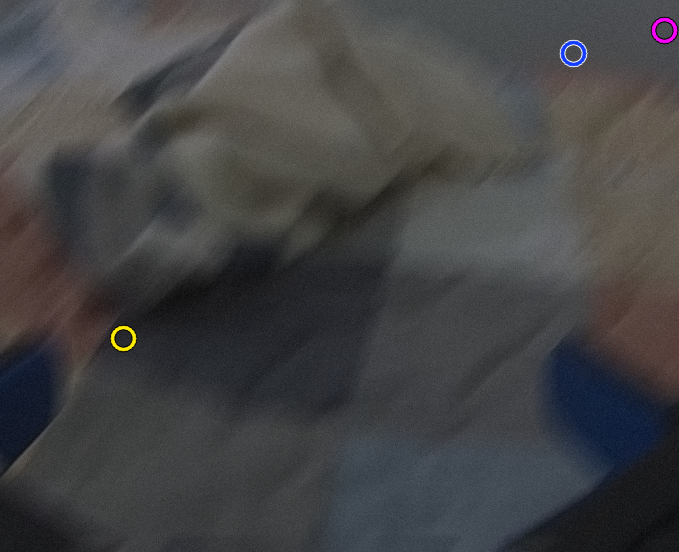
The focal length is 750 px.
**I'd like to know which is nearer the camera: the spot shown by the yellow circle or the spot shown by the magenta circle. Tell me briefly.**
Going with the spot shown by the yellow circle.

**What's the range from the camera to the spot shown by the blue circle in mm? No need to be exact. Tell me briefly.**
Looks like 1881 mm.

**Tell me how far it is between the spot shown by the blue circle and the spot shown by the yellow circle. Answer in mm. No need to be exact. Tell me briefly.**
I'd say 1720 mm.

